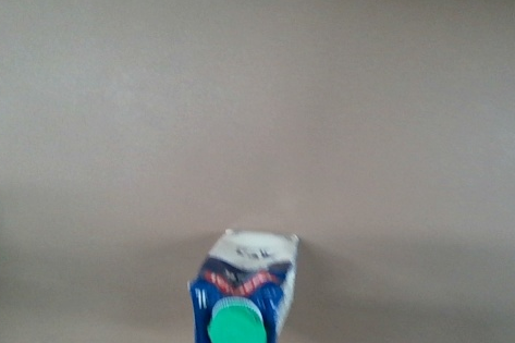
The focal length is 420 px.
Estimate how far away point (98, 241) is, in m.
0.45
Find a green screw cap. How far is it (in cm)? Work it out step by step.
Position in the image: (236, 327)
Opposite edges: (208, 329), (265, 329)
Span in the image = 265 - 208 = 57 px
Actual span: about 3.3 cm
Depth = focal length * actual span / span in the image = 420 * 3.3 / 57 = 24.3 cm
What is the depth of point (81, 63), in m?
0.43
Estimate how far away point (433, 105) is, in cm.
40.7
